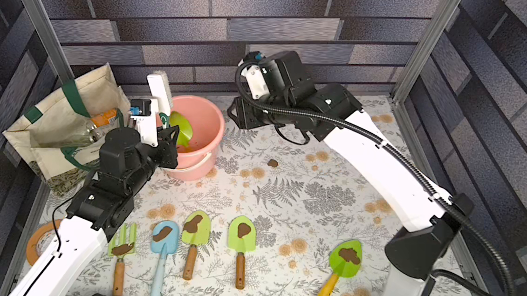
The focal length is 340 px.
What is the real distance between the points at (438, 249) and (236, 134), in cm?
73.4
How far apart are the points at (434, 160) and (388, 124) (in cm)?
17.9
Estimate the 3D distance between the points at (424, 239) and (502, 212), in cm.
55.2
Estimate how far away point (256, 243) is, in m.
0.890
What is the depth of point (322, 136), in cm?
52.2
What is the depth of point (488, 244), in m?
0.406
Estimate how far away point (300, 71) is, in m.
0.552
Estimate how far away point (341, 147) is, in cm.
50.3
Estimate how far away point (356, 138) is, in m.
0.485
